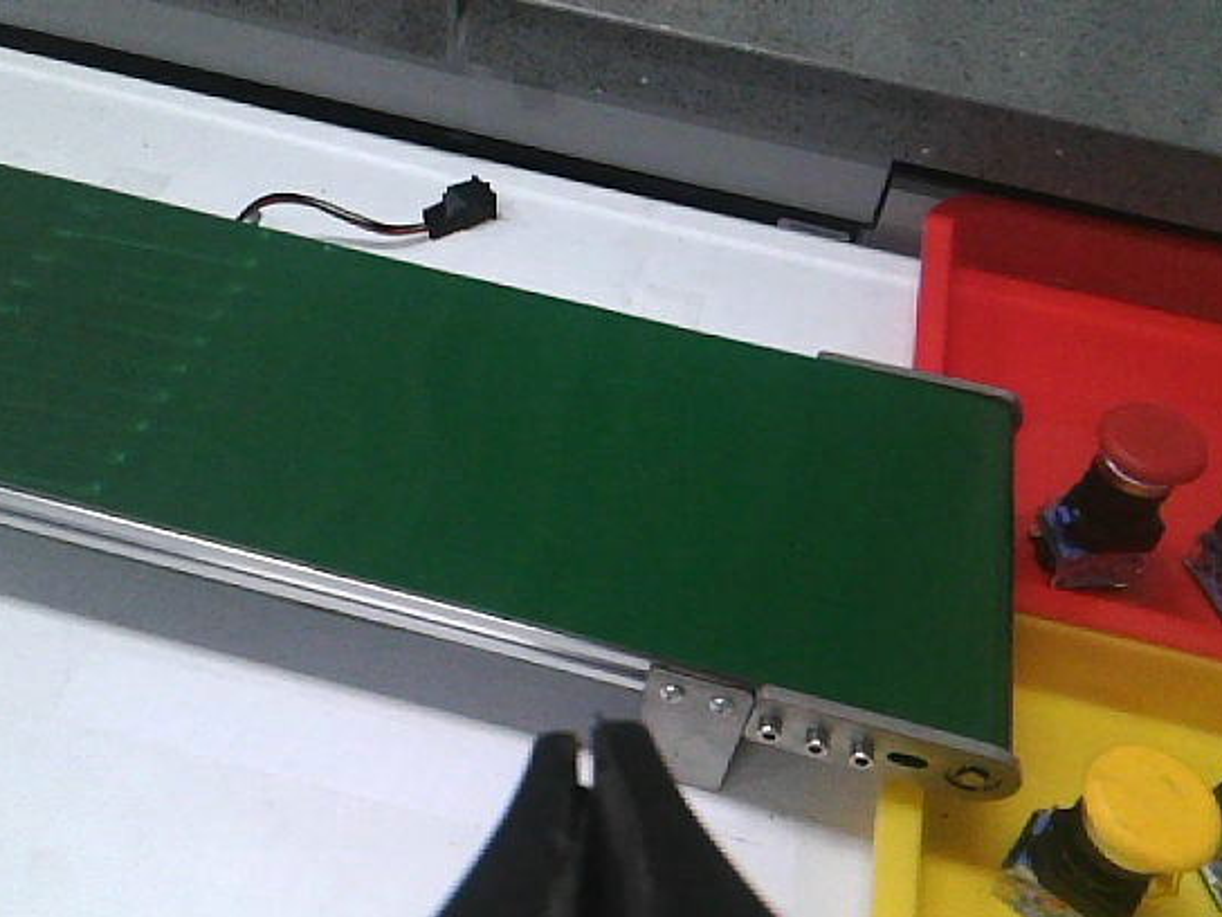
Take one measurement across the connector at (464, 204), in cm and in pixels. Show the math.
True size ≈ 3.7 cm
Edges: (426, 220), (492, 194)
Apparent size = √((492 - 426)² + (220 - 194)²) = 71 px
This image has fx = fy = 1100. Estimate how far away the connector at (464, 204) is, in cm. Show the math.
Distance from the camera = focal length · true size / apparent size = 1100 · 3.7 / 71 = 57.3 cm
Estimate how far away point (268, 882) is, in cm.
35.7
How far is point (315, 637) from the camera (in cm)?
41.4
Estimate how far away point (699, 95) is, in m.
0.54
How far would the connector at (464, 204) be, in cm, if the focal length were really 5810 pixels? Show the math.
Distance from the camera = focal length · true size / apparent size = 5810 · 3.7 / 71 = 302.8 cm
